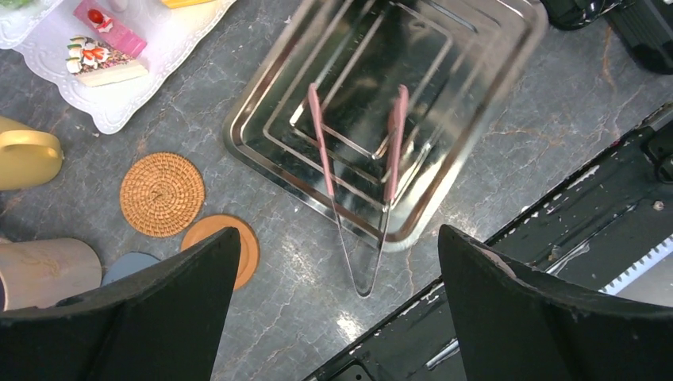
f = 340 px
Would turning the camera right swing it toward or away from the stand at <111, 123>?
Away from
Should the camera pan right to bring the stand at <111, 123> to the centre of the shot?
No
